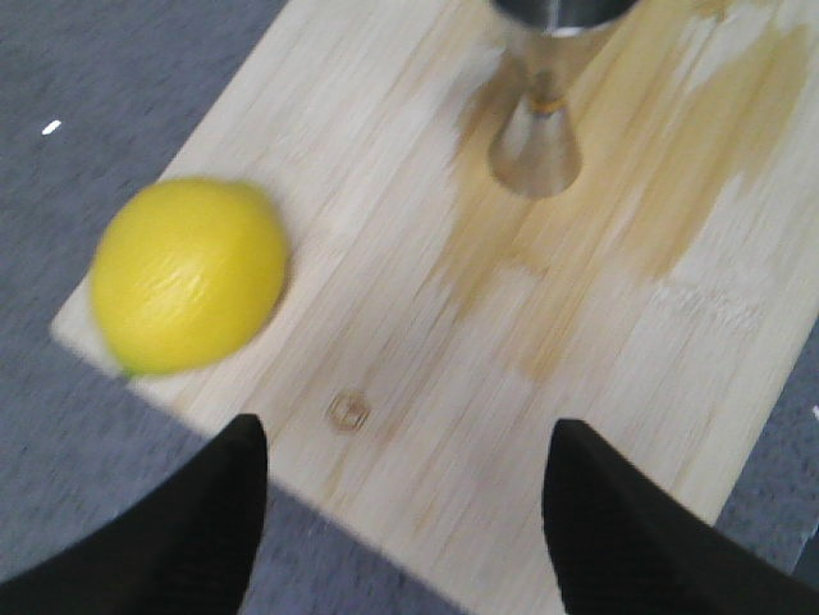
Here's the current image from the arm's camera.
- How far is the jigger at (556, 37) in front of your fingers, counting only the gripper's forward direction? No need to be exact.
- about 8 cm
- For the fingers to point straight at the lemon at (188, 265), how much horizontal and vertical travel is needed? No need to be exact.
- left 7 cm, up 0 cm
- vertical gripper-frame offset to the jigger at (556, 37)? No need to be exact.
- up 7 cm
- Where does the jigger at (556, 37) sit, left or right, with respect to the gripper?
- right
